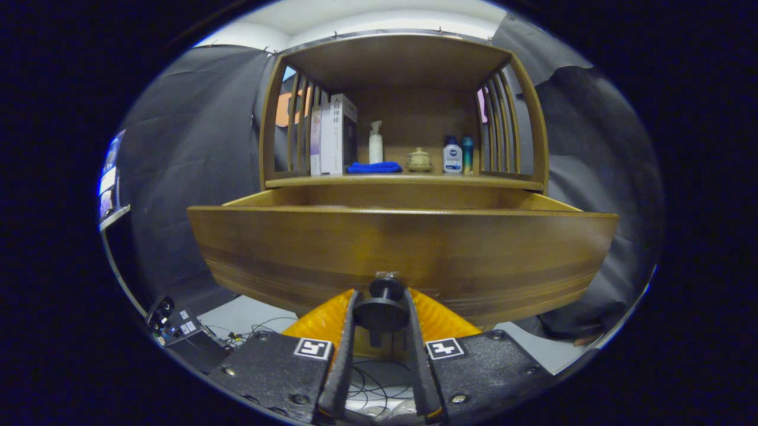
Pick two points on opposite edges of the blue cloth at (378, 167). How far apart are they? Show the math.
Actual span ≈ 14.2 cm
Edges: (347, 168), (401, 167)
Apparent span = sqrt((401 - 347)^2 + (168 - 167)^2) = 54 px
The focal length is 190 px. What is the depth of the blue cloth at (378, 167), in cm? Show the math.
Distance from the camera = focal length * actual span / apparent span = 190 * 14.2 / 54 = 50.0 cm
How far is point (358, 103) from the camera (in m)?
0.57
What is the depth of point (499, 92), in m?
0.32
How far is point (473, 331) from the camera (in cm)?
7.1
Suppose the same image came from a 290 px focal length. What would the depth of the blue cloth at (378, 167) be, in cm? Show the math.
Distance from the camera = focal length * actual span / apparent span = 290 * 14.2 / 54 = 76.3 cm
